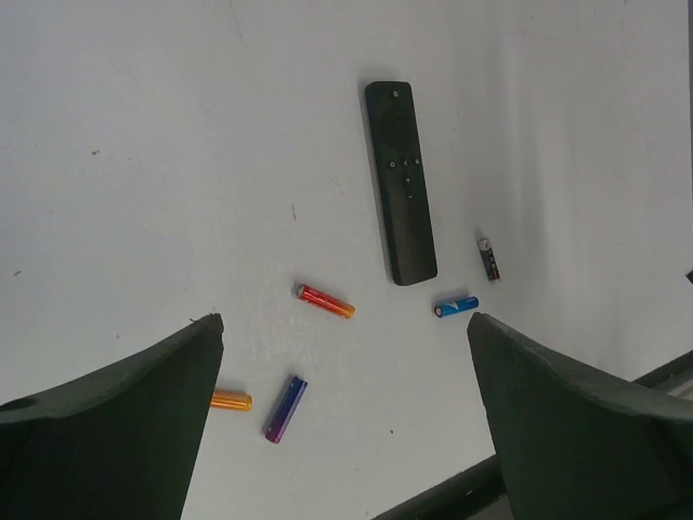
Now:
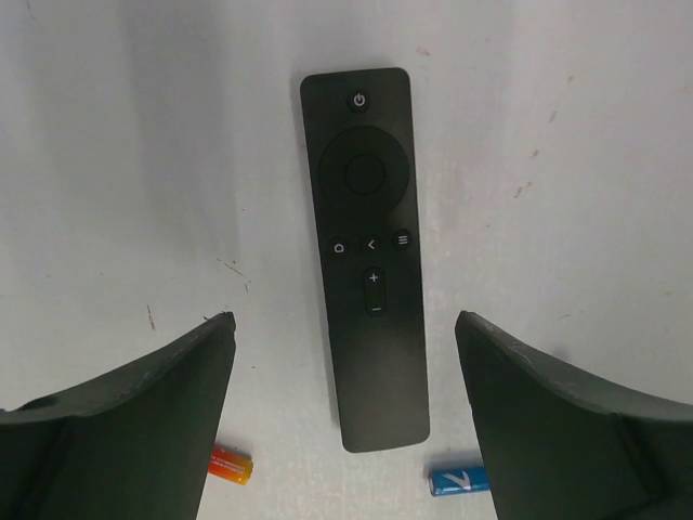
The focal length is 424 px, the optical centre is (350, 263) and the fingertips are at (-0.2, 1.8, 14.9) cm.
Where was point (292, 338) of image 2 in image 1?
[364, 223]
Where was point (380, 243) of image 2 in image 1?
[409, 162]
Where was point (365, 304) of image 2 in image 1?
[405, 194]
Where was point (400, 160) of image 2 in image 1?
[412, 123]
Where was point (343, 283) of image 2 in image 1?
[395, 183]
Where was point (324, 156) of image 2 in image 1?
[383, 118]
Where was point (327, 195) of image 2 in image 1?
[385, 137]
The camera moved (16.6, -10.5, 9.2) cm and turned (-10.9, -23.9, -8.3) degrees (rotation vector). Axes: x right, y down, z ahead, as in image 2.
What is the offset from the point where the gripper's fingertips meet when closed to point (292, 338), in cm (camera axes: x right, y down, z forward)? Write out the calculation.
In image 1: (364, 223)
Lens distortion: small
Without the rotation = (364, 223) rotated by (10.9, 23.9, 8.3) degrees = (573, 146)
Parallax in x = 573 − 292 = 281 px
Pixels from centre = 573 − 350 = 223 px
Depth = (focal length × move right − pixels from centre × move ahead) ÷ parallax = (424 × 16.6 − 223 × 9.2) ÷ 281 = (7038.4 − 2051.6) ÷ 281 = 4986.8 ÷ 281 = 17.7 cm
Right of the camera = (x − centre x) × depth ÷ focal length = (292 − 350) × 17.7 ÷ 424 = -2.4 cm
Down from the camera = (y − centre y) × depth ÷ focal length = (338 − 263) × 17.7 ÷ 424 = 3.1 cm
Offset = (right, down, depth) − fingertips = (-2.4, 3.1, 17.7) − (-0.2, 1.8, 14.9) = (-2.2, 1.3, 2.8) cm
Would closing now pinch that exact spot? no
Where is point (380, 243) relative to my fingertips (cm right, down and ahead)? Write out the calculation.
In image 1: (409, 162)
Lens distortion: small
Without the rotation = (409, 162) rotated by (10.9, 23.9, 8.3) degrees = (652, 70)
Parallax in x = 652 − 380 = 272 px
Pixels from centre = 652 − 350 = 302 px
Depth = (focal length × move right − pixels from centre × move ahead) ÷ parallax = (424 × 16.6 − 302 × 9.2) ÷ 272 = (7038.4 − 2778.4) ÷ 272 = 4260 ÷ 272 = 15.7 cm
Right of the camera = (x − centre x) × depth ÷ focal length = (380 − 350) × 15.7 ÷ 424 = 1.1 cm
Down from the camera = (y − centre y) × depth ÷ focal length = (243 − 263) × 15.7 ÷ 424 = -0.7 cm
Offset = (right, down, depth) − fingertips = (1.1, -0.7, 15.7) − (-0.2, 1.8, 14.9) = (1.3, -2.5, 0.8) cm
Would closing now pinch that exact spot? no
